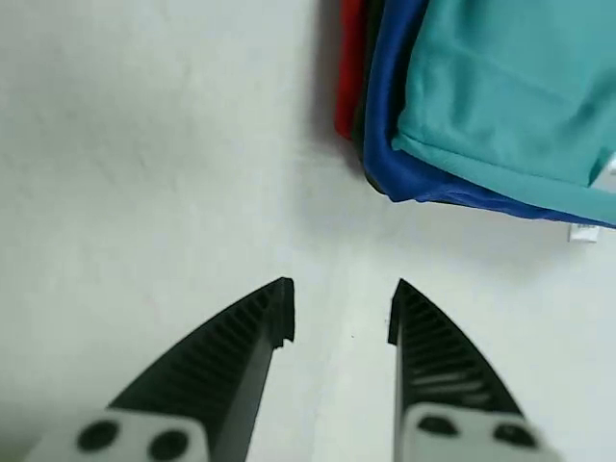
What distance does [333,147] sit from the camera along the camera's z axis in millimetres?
233

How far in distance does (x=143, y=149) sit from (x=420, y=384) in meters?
0.187

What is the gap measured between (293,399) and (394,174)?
0.139 m

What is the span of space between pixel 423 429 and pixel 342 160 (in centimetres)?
17.5

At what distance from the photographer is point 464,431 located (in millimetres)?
75

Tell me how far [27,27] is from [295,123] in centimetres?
13.8

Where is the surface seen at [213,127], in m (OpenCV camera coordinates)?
(-0.054, -0.054, 0.225)

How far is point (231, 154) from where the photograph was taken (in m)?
0.227

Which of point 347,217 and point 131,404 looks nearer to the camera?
point 131,404

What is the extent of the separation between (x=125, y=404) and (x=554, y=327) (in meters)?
0.249

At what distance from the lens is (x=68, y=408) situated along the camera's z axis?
0.226 meters

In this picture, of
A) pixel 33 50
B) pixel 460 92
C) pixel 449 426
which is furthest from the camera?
pixel 33 50

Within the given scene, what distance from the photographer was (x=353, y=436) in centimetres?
24.6

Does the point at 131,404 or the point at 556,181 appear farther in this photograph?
the point at 556,181

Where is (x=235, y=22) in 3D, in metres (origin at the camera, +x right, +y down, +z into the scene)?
(-0.042, -0.106, 0.222)

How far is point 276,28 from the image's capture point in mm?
225

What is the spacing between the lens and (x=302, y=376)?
24.0cm

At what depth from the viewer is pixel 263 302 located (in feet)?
0.403

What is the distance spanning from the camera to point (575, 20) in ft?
0.556

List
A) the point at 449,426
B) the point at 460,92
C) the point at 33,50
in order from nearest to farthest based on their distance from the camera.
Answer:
the point at 449,426 → the point at 460,92 → the point at 33,50

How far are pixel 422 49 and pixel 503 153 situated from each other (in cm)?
5.2

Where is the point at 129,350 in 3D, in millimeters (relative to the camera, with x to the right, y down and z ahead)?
(-99, 63, 228)

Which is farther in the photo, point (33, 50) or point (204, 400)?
point (33, 50)
